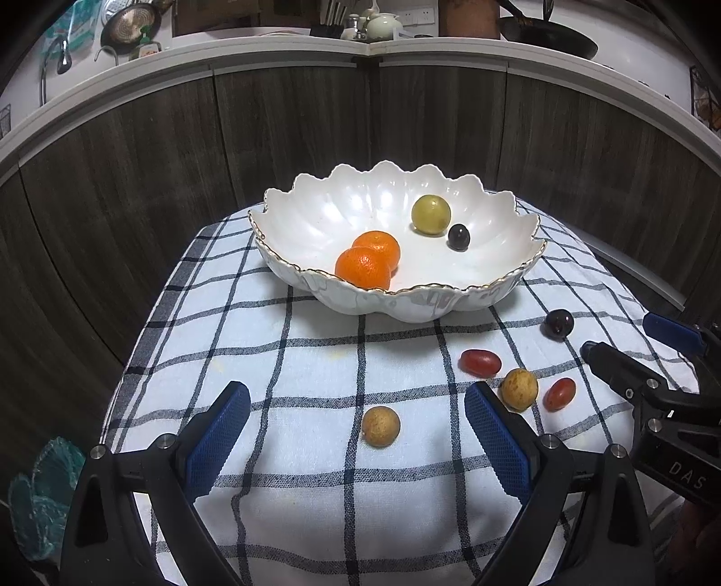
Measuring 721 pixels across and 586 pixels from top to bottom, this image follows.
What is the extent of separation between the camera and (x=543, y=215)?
370mm

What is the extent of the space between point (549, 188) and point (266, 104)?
24.60 inches

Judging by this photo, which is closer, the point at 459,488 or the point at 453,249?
the point at 459,488

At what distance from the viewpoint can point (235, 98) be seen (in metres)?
0.382

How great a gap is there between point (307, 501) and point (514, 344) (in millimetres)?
186

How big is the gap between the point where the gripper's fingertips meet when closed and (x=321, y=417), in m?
0.049

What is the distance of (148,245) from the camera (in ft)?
1.302

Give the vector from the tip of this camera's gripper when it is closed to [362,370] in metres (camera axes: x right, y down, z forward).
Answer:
(0.004, 0.009, 0.057)

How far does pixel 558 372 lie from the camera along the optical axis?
0.170m

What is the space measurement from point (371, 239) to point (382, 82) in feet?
2.054

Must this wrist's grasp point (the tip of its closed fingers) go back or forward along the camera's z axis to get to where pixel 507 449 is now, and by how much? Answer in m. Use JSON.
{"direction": "back", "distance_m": 0.062}

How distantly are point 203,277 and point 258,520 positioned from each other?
0.251 meters

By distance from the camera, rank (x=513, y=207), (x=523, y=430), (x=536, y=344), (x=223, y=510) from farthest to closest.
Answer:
(x=513, y=207)
(x=536, y=344)
(x=223, y=510)
(x=523, y=430)

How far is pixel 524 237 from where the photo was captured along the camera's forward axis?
22.6 cm

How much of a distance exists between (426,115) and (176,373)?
71.2 centimetres

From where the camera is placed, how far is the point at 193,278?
273 mm

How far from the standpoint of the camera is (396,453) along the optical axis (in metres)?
0.141

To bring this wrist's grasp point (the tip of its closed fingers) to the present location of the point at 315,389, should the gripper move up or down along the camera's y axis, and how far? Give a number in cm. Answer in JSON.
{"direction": "down", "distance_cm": 2.0}

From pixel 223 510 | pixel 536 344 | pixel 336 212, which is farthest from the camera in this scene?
pixel 336 212

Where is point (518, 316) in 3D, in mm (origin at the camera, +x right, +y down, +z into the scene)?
(144, 9, 218)

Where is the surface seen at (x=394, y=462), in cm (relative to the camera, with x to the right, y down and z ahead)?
(2.1, 8.7, 13.6)

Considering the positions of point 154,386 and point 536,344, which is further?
point 536,344

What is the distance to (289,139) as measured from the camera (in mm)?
522

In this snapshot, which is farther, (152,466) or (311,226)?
(311,226)

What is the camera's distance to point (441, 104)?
1.661 ft

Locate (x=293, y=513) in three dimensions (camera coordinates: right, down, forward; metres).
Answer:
(-0.034, 0.109, 0.113)

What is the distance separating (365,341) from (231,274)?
16.7 cm
